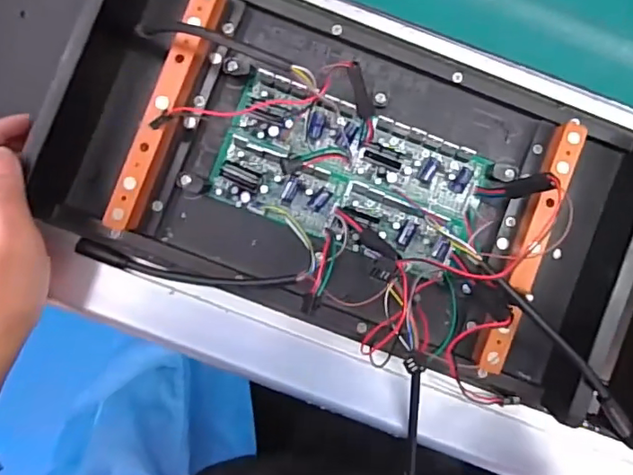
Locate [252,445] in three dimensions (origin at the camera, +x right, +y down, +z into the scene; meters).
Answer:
(-0.057, 0.197, 0.548)

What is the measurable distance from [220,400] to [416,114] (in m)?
0.362

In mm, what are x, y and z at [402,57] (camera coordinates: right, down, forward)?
(60, -123, 353)

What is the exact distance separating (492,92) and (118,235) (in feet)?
0.881

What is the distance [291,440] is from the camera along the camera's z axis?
0.604 m

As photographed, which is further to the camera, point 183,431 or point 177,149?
point 183,431

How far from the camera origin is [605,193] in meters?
0.352

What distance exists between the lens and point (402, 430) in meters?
0.364

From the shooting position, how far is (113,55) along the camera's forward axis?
0.360 meters

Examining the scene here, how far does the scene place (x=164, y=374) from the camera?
22.05 inches

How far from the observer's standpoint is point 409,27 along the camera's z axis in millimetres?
351

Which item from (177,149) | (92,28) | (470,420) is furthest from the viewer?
(470,420)

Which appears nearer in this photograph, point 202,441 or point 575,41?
point 575,41

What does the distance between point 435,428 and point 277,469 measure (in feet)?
0.581

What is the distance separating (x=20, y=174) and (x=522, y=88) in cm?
31.4

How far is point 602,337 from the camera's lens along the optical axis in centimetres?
30.8

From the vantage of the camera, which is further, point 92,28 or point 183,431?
point 183,431

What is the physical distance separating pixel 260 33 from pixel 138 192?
133mm

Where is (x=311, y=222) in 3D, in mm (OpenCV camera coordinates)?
(-2, -11, 368)

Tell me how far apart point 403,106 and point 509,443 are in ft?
0.873

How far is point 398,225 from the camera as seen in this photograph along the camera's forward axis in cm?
35.3

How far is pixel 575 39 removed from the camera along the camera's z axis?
336mm

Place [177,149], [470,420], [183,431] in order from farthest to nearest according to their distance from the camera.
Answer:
[183,431] → [470,420] → [177,149]
